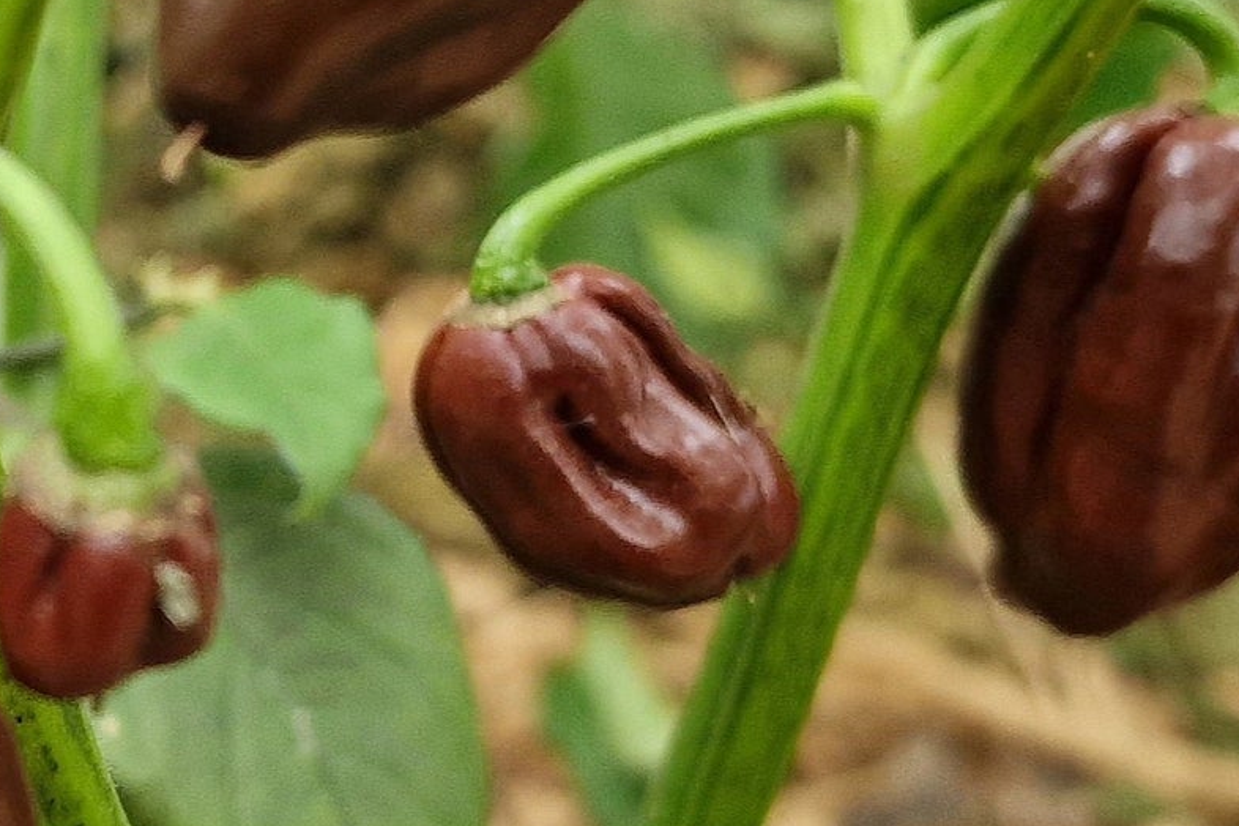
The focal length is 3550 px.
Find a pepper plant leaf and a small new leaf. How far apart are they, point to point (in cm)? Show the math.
Pepper plant leaf: at (320, 752), depth: about 32.0 cm
Small new leaf: at (284, 375), depth: about 32.3 cm
Offset in the image plane: about 3.4 cm
Depth offset = 32.3 - 32.0 = 0.3 cm
Total distance = sqrt(offset in the image plane^2 + depth offset^2) = sqrt(3.4^2 + 0.3^2) = 3.4 cm
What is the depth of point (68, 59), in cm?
37.0
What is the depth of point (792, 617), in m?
0.294
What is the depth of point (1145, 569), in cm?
28.9
